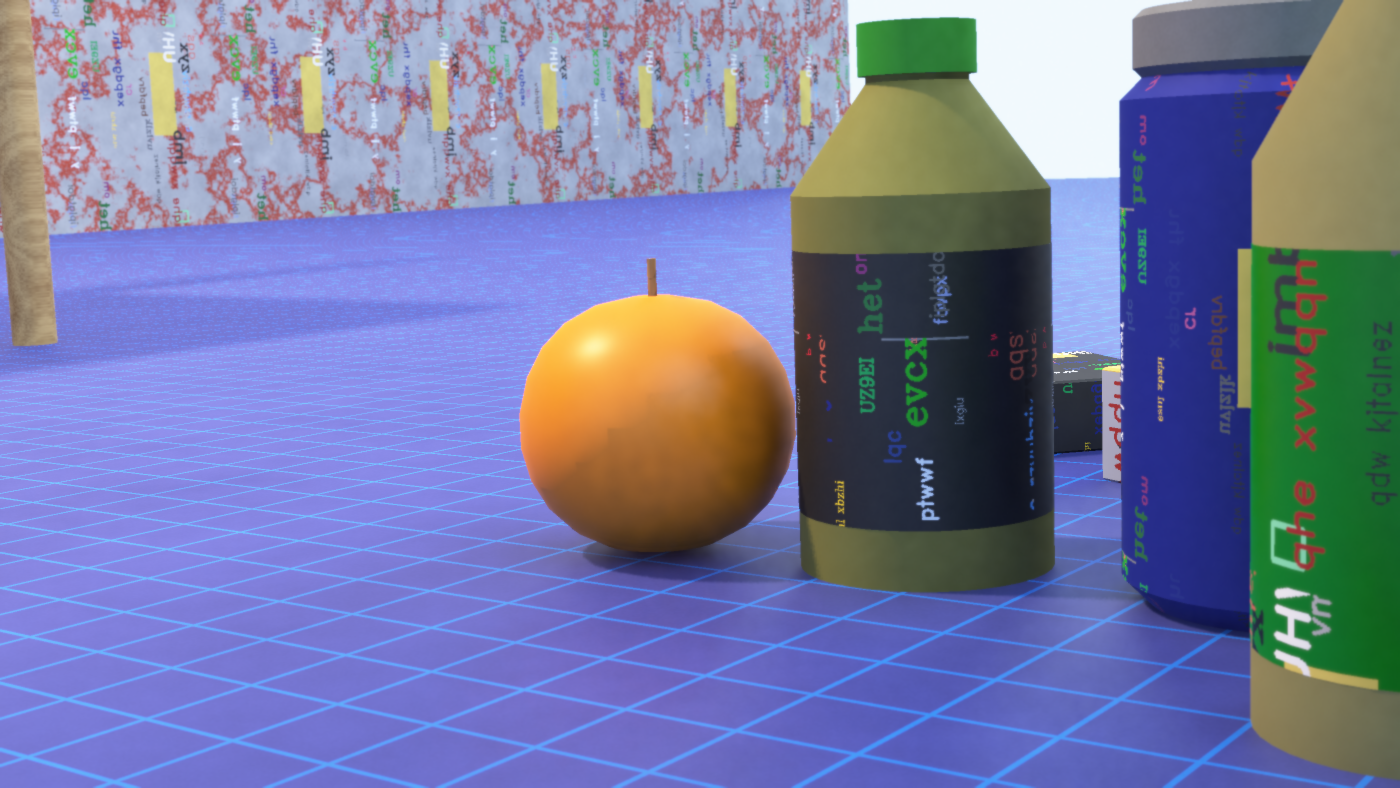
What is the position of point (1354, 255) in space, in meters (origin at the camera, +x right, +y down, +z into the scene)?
(0.106, -0.022, 0.295)

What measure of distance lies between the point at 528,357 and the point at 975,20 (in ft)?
1.899

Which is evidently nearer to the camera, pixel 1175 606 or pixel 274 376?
pixel 1175 606

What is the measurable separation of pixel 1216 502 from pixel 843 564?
0.098m

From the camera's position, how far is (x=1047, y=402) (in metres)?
0.452

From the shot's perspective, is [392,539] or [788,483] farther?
[788,483]

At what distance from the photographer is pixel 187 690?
1.246 ft

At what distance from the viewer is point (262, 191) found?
3911 mm

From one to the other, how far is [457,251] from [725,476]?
1.810 meters

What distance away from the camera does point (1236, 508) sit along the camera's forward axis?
386mm

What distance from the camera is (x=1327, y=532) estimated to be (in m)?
0.304

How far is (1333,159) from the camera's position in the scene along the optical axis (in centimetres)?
29.6

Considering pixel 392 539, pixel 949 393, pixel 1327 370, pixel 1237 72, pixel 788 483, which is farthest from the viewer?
pixel 788 483

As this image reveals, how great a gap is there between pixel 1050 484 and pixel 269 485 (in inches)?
11.38

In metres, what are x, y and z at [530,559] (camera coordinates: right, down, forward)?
(-0.046, 0.045, 0.493)

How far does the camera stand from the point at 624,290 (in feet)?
4.854

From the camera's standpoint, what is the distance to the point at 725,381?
1.531 ft

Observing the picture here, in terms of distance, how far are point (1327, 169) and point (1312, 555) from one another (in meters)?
0.065

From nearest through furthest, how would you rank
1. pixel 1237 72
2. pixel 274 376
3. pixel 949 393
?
pixel 1237 72
pixel 949 393
pixel 274 376

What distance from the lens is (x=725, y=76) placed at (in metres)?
5.244

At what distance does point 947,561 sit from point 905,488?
20 millimetres

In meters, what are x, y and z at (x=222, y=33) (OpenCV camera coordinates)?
(-0.998, -0.754, 3.806)

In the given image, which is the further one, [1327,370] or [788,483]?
[788,483]
